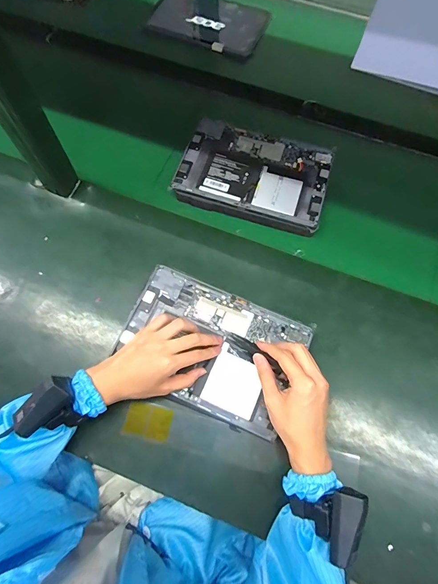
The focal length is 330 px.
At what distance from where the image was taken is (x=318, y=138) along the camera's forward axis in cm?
66.3

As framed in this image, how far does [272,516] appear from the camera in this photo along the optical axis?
0.412 meters

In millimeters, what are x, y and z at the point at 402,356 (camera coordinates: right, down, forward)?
(273, 97, 485)

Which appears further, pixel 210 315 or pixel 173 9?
pixel 173 9

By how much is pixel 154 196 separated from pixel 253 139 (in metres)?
0.207

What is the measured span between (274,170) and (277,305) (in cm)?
24.1

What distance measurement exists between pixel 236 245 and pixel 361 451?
1.159 ft

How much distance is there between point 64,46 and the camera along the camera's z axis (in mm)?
755

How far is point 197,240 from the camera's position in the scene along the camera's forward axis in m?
0.542

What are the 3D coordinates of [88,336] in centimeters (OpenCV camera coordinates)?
(-19.7, 6.7, 49.2)

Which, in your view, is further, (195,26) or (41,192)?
(195,26)

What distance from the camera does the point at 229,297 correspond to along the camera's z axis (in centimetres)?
49.4

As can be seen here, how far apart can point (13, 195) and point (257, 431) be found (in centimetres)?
56.8

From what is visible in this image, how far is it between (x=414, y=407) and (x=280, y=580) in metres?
0.284

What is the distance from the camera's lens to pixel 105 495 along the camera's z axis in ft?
1.647

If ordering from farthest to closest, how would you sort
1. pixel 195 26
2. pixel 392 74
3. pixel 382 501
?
pixel 195 26
pixel 392 74
pixel 382 501

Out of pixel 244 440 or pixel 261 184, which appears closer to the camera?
pixel 244 440

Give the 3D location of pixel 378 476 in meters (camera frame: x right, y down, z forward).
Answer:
(0.220, 0.254, 0.444)

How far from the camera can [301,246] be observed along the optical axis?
0.551m

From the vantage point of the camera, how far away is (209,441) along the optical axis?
1.439 ft

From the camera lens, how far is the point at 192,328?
1.449ft

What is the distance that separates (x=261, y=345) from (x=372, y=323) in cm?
19.3

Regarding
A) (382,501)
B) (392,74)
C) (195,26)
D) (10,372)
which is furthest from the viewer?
(195,26)
